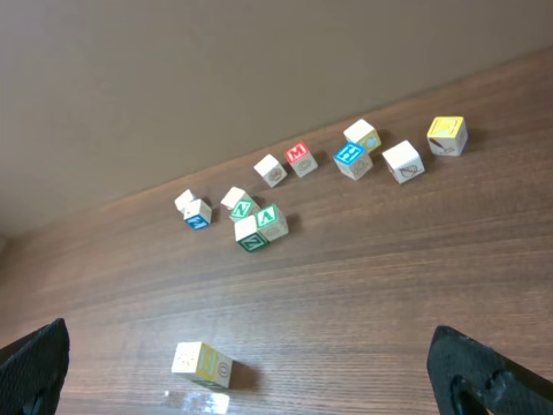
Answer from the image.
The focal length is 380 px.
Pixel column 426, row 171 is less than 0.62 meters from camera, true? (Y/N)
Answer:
Y
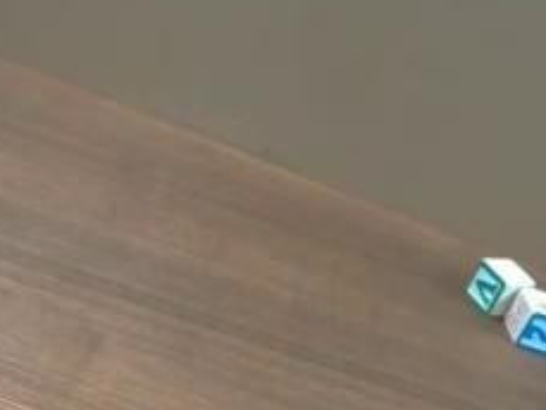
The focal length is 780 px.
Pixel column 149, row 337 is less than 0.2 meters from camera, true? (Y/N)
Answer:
N
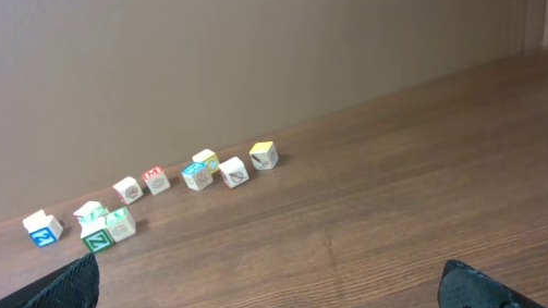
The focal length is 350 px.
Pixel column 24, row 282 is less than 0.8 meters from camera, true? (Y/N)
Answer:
Y
